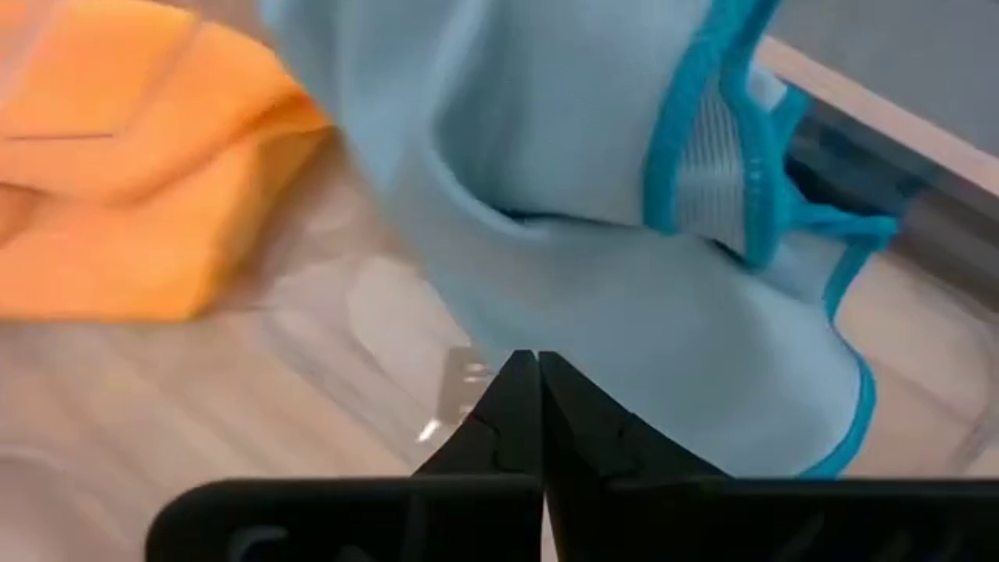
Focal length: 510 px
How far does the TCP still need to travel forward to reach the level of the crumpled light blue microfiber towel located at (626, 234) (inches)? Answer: 1.1 inches.
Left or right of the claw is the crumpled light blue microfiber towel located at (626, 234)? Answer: Right, no doubt.
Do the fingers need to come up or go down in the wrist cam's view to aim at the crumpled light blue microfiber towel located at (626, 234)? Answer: Move up in the image.
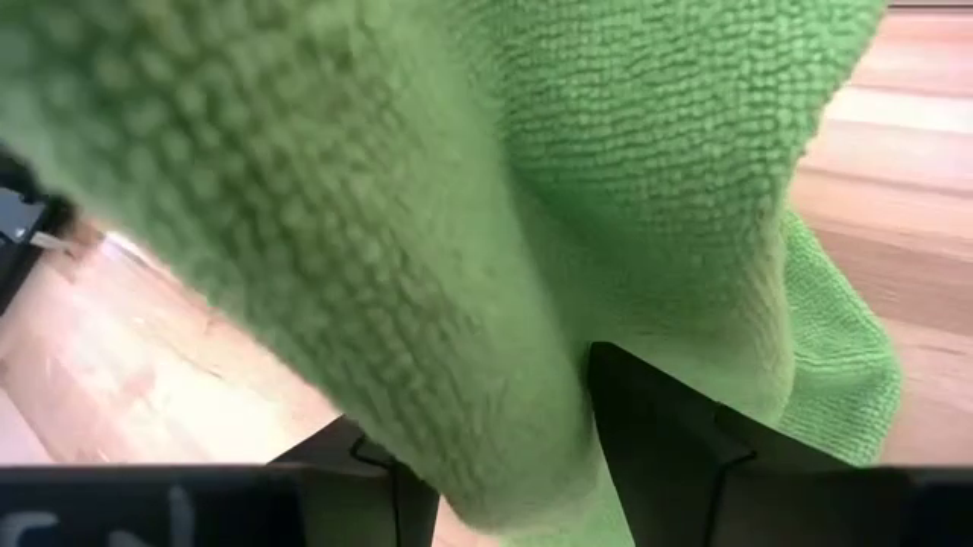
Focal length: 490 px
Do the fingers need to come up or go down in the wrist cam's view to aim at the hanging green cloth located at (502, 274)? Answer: Move up in the image.
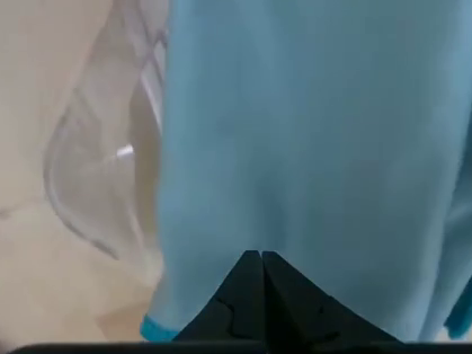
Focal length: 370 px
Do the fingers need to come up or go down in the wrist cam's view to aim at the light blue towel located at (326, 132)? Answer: Move up in the image.
